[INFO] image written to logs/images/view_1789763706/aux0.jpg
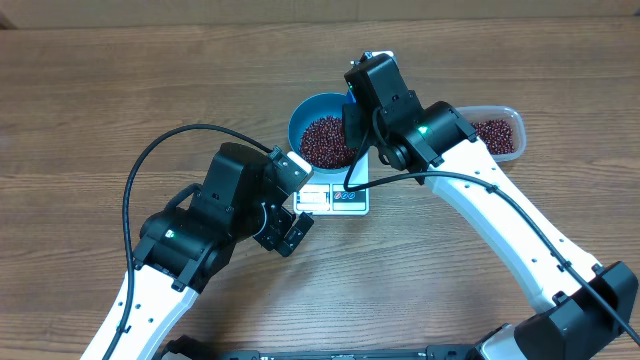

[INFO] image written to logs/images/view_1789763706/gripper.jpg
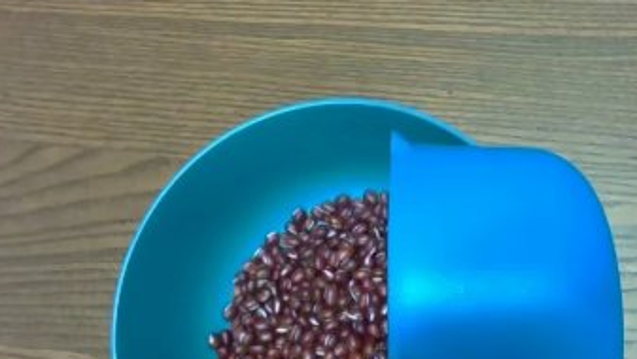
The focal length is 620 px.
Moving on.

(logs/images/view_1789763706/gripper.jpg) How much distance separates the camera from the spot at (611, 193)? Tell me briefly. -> Its depth is about 0.304 meters.
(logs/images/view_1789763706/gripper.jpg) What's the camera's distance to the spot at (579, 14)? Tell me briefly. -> I'd say 0.341 meters.
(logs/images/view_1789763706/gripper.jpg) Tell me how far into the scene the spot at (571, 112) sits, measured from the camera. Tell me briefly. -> Approximately 0.324 meters.
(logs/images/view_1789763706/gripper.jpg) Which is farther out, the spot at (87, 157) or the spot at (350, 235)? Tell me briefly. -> The spot at (87, 157) sits farther back.
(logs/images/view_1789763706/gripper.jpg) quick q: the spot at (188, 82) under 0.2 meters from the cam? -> no
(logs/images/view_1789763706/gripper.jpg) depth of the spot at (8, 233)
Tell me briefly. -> Depth: 0.386 meters.
